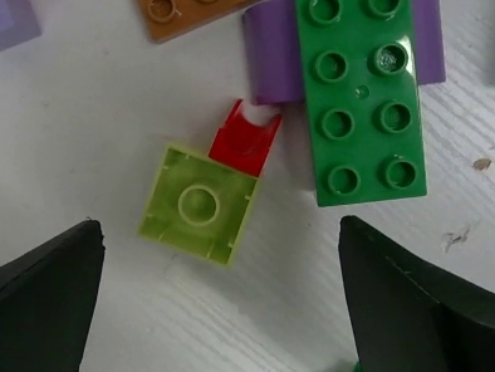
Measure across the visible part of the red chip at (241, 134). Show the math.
Physical size ≈ 1.6 cm
Edges: (221, 126), (270, 146)
Size in the image = sqrt((270 - 221)^2 + (146 - 126)^2) = 53 px
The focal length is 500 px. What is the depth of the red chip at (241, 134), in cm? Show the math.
Depth = focal length * physical size / size in the image = 500 * 1.6 / 53 = 15.1 cm
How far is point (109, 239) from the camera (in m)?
0.181
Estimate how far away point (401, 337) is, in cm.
9.1
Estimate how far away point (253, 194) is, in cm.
15.1
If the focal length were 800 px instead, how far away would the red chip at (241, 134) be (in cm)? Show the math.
Depth = focal length * physical size / size in the image = 800 * 1.6 / 53 = 24.2 cm
